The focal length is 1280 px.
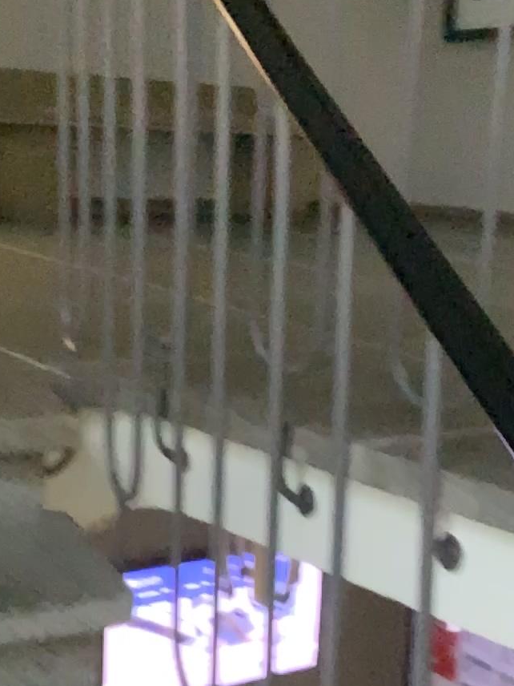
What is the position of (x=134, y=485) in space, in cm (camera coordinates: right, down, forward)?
(-19, 22, 200)

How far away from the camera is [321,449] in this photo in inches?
75.9

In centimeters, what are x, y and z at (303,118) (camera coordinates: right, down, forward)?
(4, -18, 106)

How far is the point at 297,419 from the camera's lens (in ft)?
6.80

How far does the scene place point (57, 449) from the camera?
1.89 meters

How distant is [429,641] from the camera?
0.99 metres

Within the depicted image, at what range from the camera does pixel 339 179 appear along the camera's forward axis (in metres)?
1.07

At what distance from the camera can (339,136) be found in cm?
107

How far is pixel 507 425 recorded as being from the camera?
84 centimetres

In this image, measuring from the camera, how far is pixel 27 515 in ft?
6.00

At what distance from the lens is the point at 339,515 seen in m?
1.27
